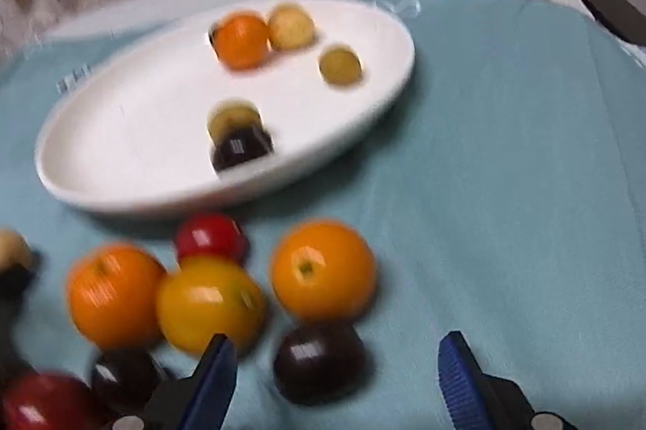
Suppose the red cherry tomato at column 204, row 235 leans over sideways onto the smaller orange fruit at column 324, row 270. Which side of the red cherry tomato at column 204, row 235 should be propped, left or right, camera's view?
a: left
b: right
b
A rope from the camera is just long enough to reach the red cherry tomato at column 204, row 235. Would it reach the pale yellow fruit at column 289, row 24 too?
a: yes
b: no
b
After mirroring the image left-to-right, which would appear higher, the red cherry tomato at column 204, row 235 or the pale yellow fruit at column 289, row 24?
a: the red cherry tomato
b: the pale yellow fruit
b
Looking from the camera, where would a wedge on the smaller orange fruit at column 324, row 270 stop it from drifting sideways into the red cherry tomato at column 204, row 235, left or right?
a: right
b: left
b
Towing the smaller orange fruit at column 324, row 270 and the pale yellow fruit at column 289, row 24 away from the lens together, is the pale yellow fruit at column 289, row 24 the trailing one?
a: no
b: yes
a
